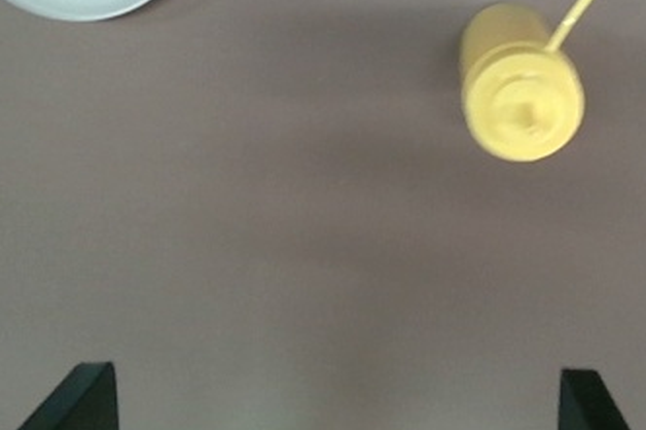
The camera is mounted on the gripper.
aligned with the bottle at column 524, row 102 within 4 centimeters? No
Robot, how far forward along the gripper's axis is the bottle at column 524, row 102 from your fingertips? Roughly 23.8 centimeters
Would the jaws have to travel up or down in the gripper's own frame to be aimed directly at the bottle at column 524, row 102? Up
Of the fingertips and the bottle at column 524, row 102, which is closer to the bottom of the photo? The fingertips
